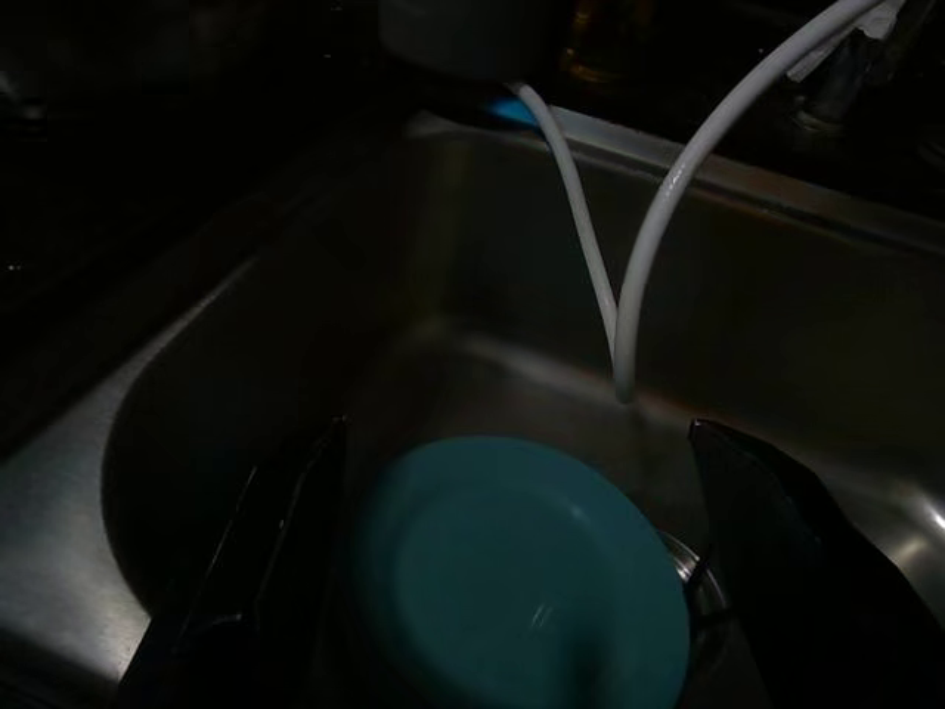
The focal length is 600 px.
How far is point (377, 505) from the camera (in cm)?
39.7
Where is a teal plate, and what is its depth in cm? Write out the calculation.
Position in the image: (513, 584)
Endpoints: (352, 573), (675, 573)
Apparent span = 675 - 352 = 323 px
True span ≈ 21.5 cm
Depth = focal length × true span / apparent span = 600 × 21.5 / 323 = 39.9 cm
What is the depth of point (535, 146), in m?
0.396
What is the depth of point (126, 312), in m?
0.208
